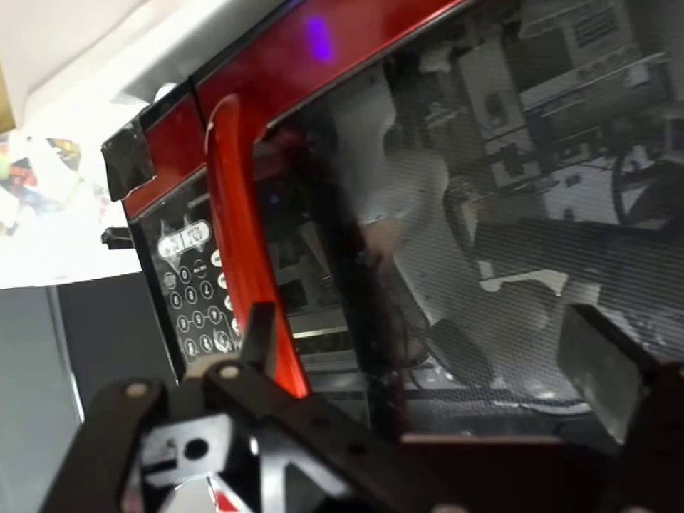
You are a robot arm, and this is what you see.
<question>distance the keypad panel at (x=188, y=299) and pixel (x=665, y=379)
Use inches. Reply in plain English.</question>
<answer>I get 10.1 inches.</answer>
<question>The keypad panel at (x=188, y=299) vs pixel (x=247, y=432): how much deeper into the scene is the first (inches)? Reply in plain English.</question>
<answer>My estimate is 8.4 inches.</answer>
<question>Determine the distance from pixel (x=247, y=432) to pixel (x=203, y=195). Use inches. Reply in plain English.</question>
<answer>Looks like 8.4 inches.</answer>
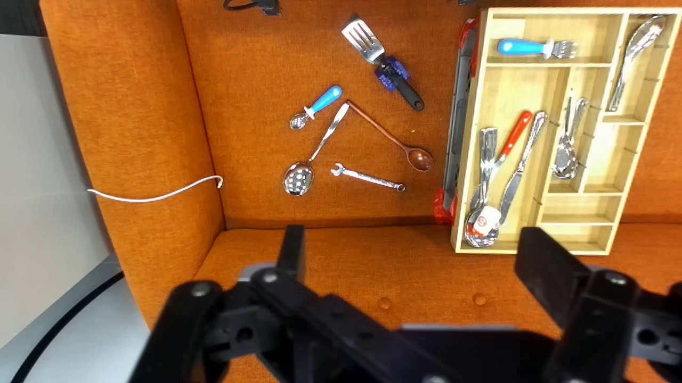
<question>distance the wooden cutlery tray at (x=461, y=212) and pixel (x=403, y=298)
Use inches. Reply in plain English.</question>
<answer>I get 7.1 inches.</answer>
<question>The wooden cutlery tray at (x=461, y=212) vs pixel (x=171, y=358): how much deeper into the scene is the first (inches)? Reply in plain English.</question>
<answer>My estimate is 23.6 inches.</answer>
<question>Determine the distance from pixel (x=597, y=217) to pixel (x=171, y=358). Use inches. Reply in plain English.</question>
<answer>Looks like 29.5 inches.</answer>
